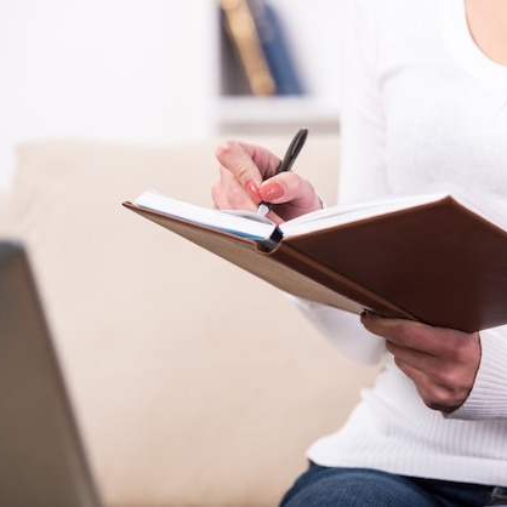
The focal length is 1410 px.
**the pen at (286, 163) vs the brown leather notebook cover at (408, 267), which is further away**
pen

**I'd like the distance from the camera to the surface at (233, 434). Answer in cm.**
135.9

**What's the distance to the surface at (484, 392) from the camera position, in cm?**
91.8

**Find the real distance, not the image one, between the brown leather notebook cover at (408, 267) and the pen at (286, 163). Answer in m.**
0.215

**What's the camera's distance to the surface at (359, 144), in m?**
1.131

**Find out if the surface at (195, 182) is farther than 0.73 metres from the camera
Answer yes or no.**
yes

